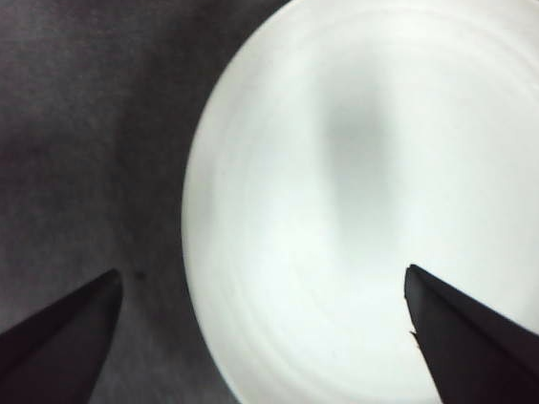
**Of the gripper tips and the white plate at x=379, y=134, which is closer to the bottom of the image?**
the gripper tips

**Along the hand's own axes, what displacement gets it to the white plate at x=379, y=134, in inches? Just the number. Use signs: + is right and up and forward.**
[2.0, 0.8, 3.2]

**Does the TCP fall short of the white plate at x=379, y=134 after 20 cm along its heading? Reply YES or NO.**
NO

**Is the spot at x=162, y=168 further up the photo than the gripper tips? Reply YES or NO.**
YES

